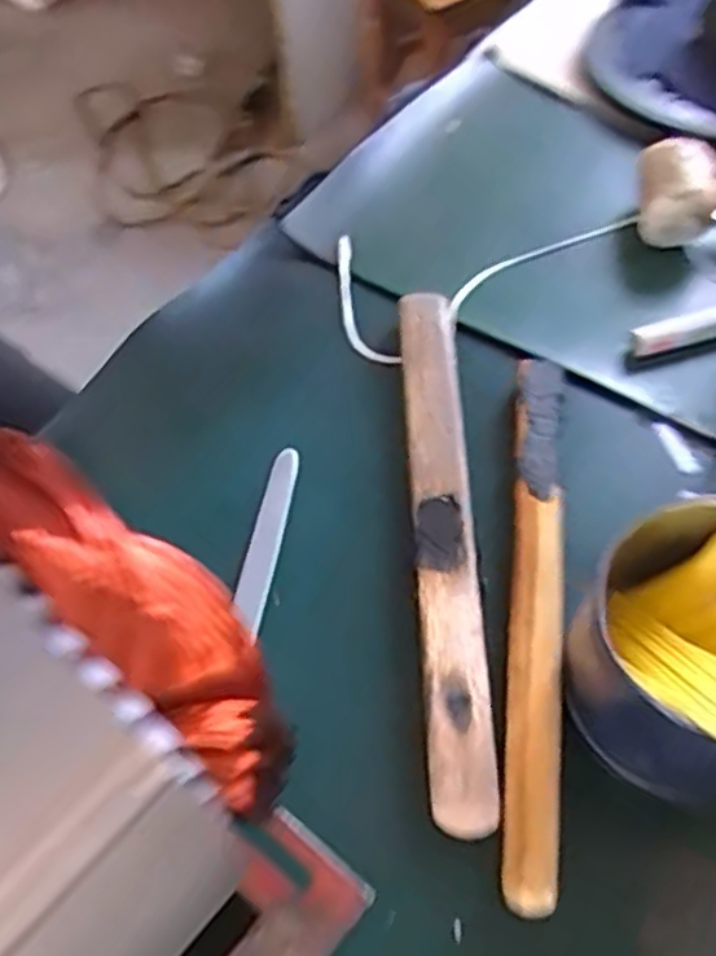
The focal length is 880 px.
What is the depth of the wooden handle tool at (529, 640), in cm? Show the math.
Edge pixels: (543, 361), (529, 920)
True size across the line of sight ≈ 25.0 cm
Apparent size = √((543 − 529)² + (920 − 361)²) = 559 px
Depth = focal length × true size ÷ apparent size = 880 × 25.0 ÷ 559 = 39.4 cm
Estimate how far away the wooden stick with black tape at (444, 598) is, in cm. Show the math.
Edge pixels: (434, 294), (467, 839)
True size across the line of sight ≈ 25.5 cm
Apparent size = √((467 − 434)² + (839 − 294)²) = 546 px
Depth = focal length × true size ÷ apparent size = 880 × 25.5 ÷ 546 = 41.1 cm
